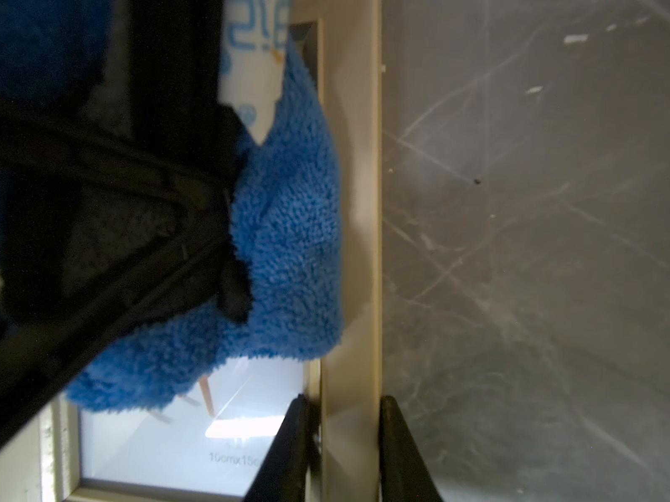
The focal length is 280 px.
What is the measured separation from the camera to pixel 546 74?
8.8cm

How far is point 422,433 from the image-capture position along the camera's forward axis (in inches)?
3.88

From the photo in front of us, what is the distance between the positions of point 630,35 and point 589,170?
0.038 m

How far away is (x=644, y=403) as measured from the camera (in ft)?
0.290

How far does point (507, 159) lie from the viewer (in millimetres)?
91

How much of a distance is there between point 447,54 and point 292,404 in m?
0.117

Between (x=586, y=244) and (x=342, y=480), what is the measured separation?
0.101 metres

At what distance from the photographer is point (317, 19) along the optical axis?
8.3 cm

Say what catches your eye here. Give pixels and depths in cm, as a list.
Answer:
- bright-blue plush cloth (288,239): 6.9 cm

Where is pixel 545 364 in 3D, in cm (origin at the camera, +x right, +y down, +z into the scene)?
(6.8, 3.4, 9.2)

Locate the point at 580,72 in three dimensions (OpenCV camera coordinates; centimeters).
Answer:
(7.5, -5.1, 8.7)

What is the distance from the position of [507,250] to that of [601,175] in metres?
0.034

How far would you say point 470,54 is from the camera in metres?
0.091

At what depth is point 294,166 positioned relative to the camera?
0.226 ft

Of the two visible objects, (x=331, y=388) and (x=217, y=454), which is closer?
(x=331, y=388)

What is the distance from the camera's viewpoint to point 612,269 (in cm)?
8.8
